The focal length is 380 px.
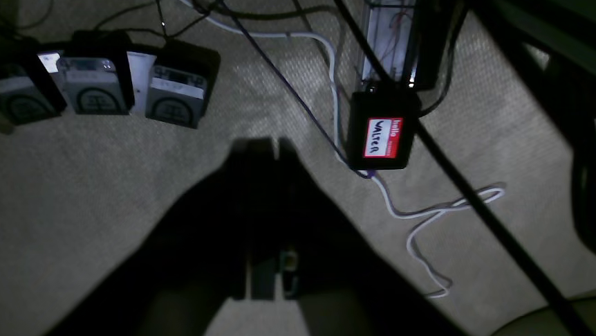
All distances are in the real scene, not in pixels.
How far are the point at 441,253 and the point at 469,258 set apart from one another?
7.7cm

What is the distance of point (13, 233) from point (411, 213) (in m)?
0.915

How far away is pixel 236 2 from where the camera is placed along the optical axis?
0.551 metres

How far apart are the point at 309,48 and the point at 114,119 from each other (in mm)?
371

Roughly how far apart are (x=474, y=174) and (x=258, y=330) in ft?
2.103

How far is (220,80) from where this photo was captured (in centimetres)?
62.5

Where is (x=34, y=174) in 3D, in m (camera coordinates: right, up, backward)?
(-0.541, -0.014, -0.719)

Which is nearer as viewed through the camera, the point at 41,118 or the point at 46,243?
the point at 41,118

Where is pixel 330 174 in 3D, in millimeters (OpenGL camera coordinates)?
(63, -14, -762)

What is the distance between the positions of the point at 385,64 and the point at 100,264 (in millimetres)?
815

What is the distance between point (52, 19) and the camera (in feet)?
1.778

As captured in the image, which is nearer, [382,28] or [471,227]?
[382,28]

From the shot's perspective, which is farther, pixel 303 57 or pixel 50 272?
pixel 50 272

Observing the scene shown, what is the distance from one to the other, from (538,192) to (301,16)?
62.0cm

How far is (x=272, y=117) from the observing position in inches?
26.59

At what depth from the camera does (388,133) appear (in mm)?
615

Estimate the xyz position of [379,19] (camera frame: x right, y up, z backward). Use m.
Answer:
(0.108, 0.198, -0.519)

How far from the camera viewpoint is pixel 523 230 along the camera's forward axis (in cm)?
89.3

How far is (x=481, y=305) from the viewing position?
1070 millimetres

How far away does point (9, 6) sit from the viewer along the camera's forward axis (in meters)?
0.523

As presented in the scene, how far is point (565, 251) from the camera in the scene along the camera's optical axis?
3.099 feet
